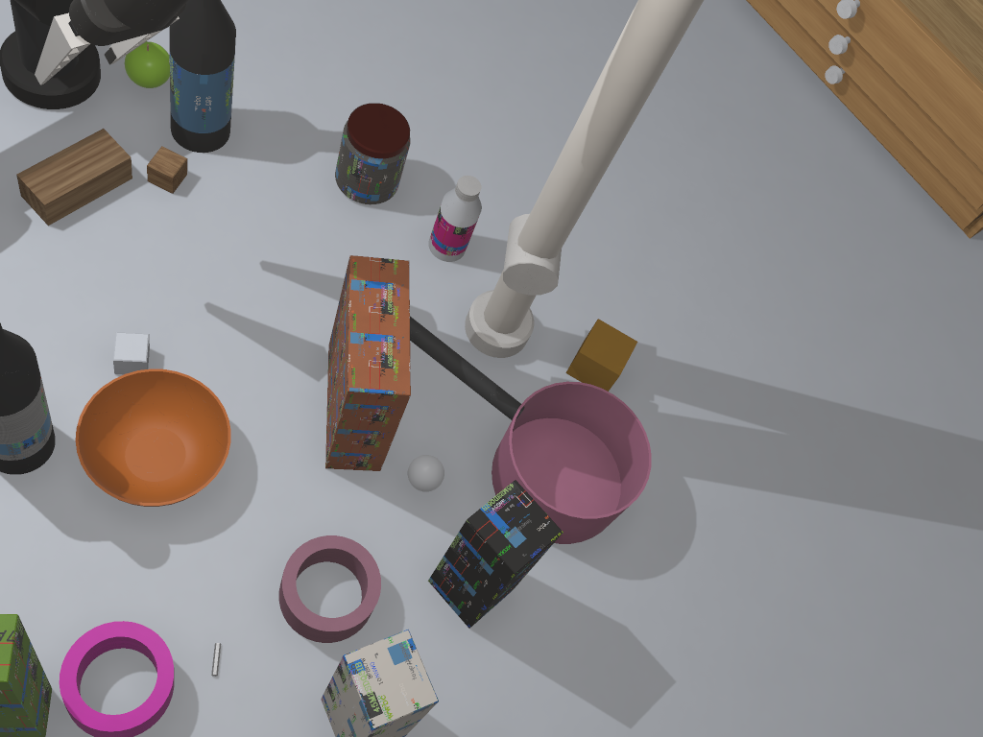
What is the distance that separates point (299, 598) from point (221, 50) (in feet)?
2.081

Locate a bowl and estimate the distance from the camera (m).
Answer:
(153, 438), 1.287 m

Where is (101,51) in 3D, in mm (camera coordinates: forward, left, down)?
(1517, 518, -421)

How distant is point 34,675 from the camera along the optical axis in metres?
1.017

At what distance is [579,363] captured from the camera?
4.682 feet

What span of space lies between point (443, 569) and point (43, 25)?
798 millimetres

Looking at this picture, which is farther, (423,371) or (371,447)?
(423,371)

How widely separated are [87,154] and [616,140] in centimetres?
68.0

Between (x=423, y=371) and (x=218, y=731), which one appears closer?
(x=218, y=731)

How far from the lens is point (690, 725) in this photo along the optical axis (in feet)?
4.218

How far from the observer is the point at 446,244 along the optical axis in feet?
4.789

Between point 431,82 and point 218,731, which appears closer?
point 218,731

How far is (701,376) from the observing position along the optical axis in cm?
150.5

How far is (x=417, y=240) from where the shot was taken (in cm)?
149.8

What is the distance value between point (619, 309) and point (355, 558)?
51.4cm

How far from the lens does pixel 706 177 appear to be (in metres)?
1.668

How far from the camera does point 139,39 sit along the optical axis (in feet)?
3.595

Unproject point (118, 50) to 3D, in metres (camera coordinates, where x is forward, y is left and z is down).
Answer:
(1.128, 0.368, -0.314)

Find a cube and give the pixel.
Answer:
[131,352]
